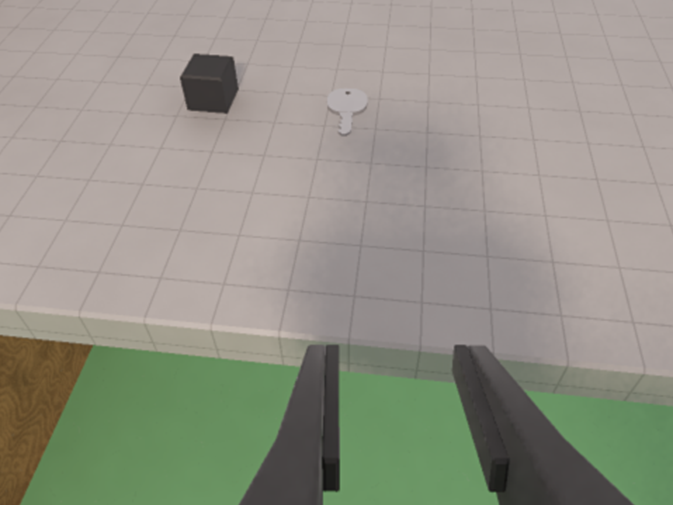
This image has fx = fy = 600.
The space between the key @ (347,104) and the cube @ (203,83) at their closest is 0.063m.
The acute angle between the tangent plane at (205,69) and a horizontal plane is 1°.
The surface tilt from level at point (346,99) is 1°.
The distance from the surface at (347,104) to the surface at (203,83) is 0.095m.
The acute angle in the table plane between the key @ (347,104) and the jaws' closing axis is 86°.
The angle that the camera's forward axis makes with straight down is 40°.
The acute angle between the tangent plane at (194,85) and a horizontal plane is 88°.
